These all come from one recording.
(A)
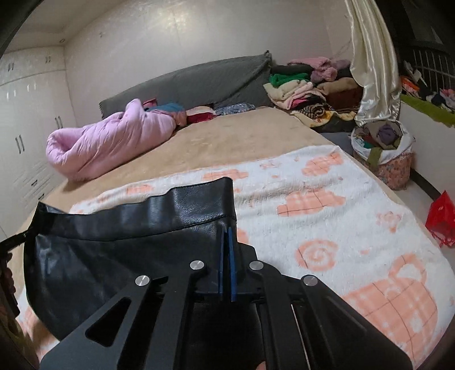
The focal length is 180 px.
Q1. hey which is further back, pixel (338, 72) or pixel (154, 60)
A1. pixel (154, 60)

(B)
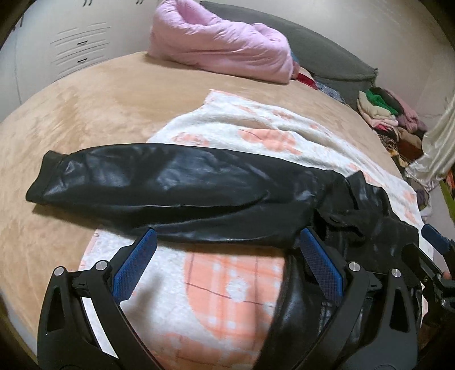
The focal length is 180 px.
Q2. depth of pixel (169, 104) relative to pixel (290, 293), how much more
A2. 24.9 cm

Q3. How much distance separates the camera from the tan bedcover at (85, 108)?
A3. 31.4 cm

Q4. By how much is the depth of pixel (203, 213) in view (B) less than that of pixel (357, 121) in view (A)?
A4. 87.9 cm

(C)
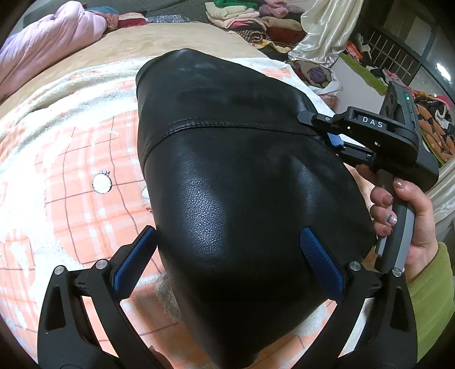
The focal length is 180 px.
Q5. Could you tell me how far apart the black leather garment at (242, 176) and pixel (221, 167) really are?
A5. 1.3 cm

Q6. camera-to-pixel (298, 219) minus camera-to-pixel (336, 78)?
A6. -99.9 cm

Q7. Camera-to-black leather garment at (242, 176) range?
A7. 10.2 cm

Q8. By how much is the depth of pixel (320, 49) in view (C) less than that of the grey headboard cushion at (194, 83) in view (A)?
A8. 51.7 cm

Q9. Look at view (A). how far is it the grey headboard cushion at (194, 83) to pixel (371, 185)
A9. 185.8 cm

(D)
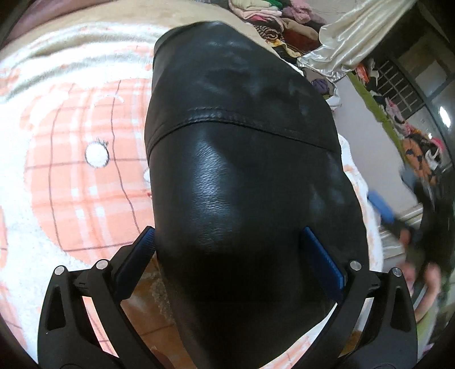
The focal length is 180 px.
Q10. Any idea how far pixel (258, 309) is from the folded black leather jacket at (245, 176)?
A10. 7.9 cm

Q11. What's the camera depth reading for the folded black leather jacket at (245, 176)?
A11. 9.4 cm

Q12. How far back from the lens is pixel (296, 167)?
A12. 11.4 cm

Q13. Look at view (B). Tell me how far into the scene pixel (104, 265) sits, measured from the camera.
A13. 6.2 cm

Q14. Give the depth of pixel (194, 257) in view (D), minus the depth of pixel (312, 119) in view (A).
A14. -109.6 cm

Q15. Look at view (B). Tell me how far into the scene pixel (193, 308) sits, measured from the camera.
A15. 13.2 cm

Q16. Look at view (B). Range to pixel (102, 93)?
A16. 37.9 cm

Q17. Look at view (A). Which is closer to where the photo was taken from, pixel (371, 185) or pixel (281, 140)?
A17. pixel (371, 185)

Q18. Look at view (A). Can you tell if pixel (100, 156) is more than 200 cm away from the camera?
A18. no

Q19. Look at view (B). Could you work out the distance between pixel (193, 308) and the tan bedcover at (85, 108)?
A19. 49.4 cm

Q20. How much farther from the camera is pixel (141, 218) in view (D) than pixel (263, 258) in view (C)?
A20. 4.7 cm

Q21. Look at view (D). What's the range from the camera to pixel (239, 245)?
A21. 8.4 cm

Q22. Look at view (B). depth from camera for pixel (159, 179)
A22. 20.7 cm

